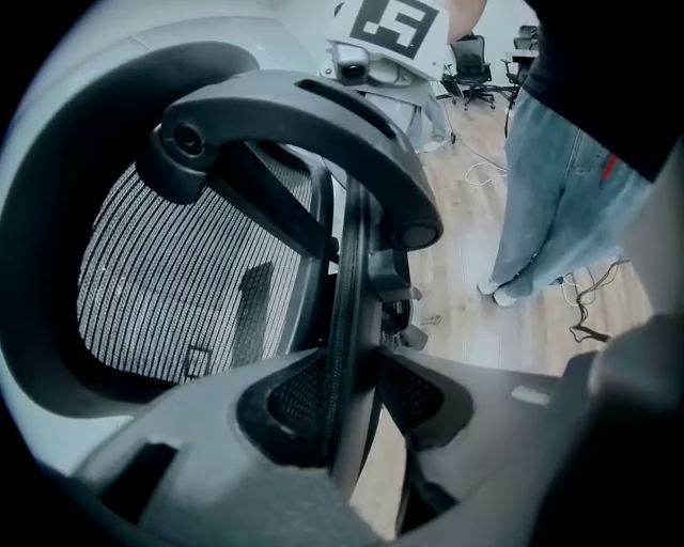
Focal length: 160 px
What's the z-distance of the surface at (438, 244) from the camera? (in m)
1.014 m

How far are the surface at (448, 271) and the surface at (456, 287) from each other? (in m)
0.116 m

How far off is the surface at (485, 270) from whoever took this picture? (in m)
0.807 m

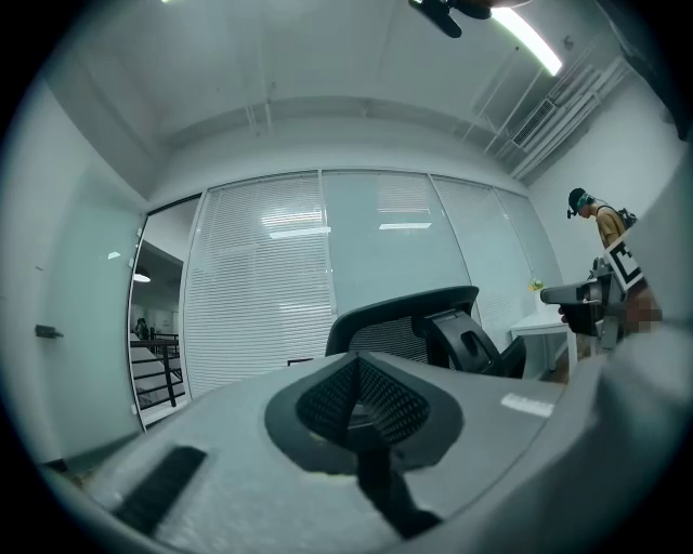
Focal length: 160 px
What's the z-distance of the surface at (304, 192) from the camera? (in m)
1.209 m

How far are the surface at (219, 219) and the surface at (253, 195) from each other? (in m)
0.342 m

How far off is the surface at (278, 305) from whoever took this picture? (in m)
0.949 m

